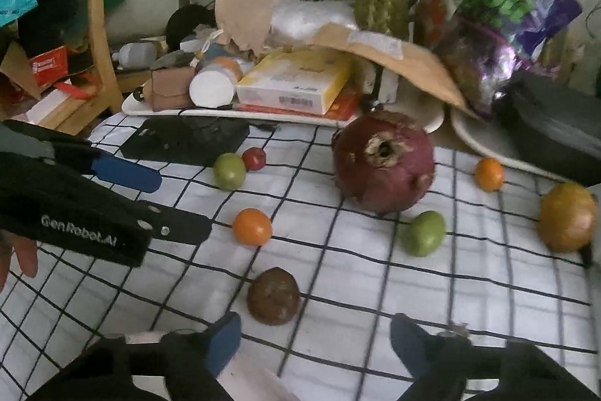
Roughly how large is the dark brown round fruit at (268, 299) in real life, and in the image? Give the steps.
Physical size ≈ 3.3 cm
Edge pixels: (248, 308), (298, 288)
Size in pixels = √((298 - 248)² + (308 - 288)²) = 54 px
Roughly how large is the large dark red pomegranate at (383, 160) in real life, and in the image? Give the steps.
Physical size ≈ 7.2 cm
Edge pixels: (378, 111), (390, 212)
Size in pixels = √((390 - 378)² + (212 - 111)²) = 102 px
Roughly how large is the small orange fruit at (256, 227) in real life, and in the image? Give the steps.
Physical size ≈ 2.9 cm
Edge pixels: (232, 227), (271, 227)
Size in pixels = 271 - 232 = 39 px
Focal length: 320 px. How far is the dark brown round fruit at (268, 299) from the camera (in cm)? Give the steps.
Depth = focal length × physical size / size in pixels = 320 × 3.3 / 54 = 19.6 cm
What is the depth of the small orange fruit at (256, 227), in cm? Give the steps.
Depth = focal length × physical size / size in pixels = 320 × 2.9 / 39 = 23.8 cm
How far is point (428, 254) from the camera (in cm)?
21.6
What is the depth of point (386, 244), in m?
0.230
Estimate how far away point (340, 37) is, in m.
0.281
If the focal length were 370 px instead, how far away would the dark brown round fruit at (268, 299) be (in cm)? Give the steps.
Depth = focal length × physical size / size in pixels = 370 × 3.3 / 54 = 22.6 cm
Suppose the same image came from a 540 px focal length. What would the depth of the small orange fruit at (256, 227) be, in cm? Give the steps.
Depth = focal length × physical size / size in pixels = 540 × 2.9 / 39 = 40.2 cm
